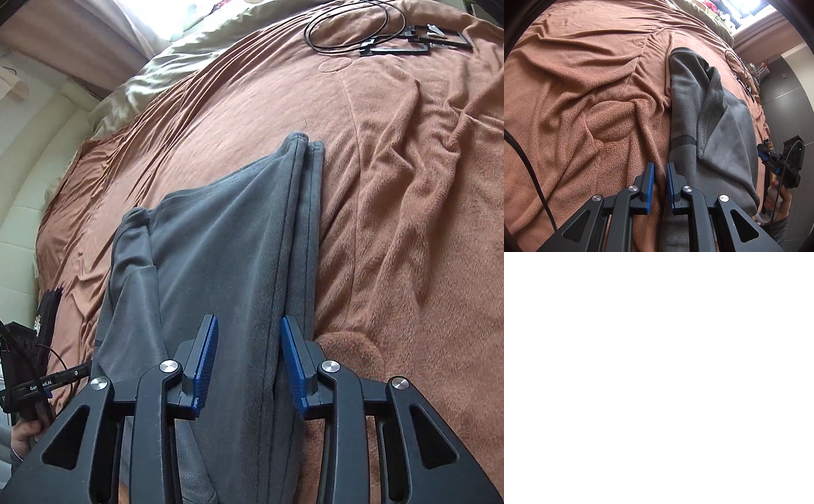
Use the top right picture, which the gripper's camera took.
What's the spatial distance between the brown blanket located at (581, 81) and the grey garment located at (713, 124)? A rough figure will do. About 175 millimeters
I need to know: is the point at (734, 186) over 70 millimeters from the camera? (Y/N) Y
Quick one: the brown blanket located at (581, 81) or the point at (592, 65), which is farther out from the camera? The point at (592, 65)
Between the grey garment located at (713, 124) and the point at (686, 128), which is at greater depth? The grey garment located at (713, 124)
Need depth of the point at (649, 53) from the camera. A rough figure will do. About 179 millimeters
